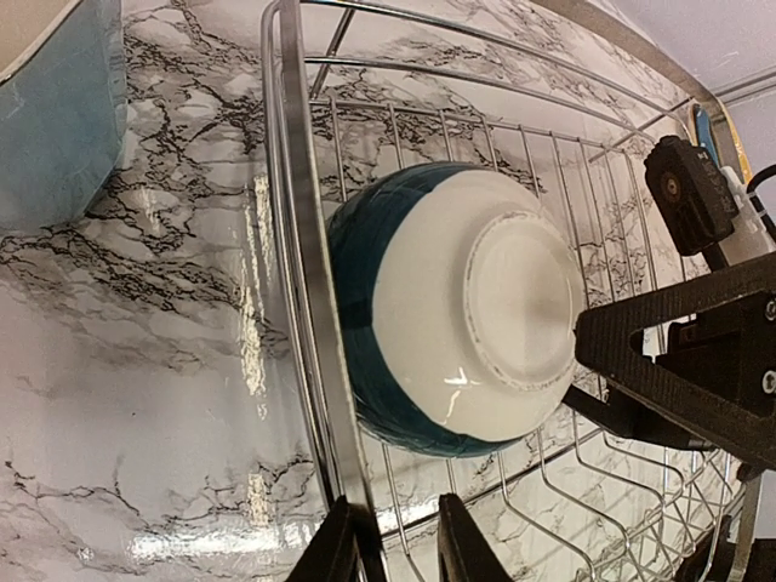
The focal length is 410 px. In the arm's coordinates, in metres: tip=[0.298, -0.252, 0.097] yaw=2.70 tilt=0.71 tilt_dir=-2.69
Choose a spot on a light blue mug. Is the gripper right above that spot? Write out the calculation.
Light blue mug: pixel (61, 109)
Going straight down, the gripper lands at: (303, 437)
Error right in the picture ≈ -0.086 m
Error up in the picture ≈ 0.095 m
Picture right, in the arm's axes = (cos(yaw), sin(yaw)) = (cos(2.70), sin(2.70)) = (-0.904, 0.427)
Picture up, in the arm's axes = (-sin(yaw), cos(yaw)) = (-0.427, -0.904)
Move = error right · picture right + error up · picture up = -0.086 · (-0.904, 0.427) + 0.095 · (-0.427, -0.904) = (0.037, -0.123) m
Goal = tip + move = (0.298, -0.252) + (0.037, -0.123) = (0.335, -0.375) m
Length of the move = √(0.037² + (-0.123)²) = 0.128 m
Lined up (within 0.02 m)? 0.128 ≥ 0.02, so no
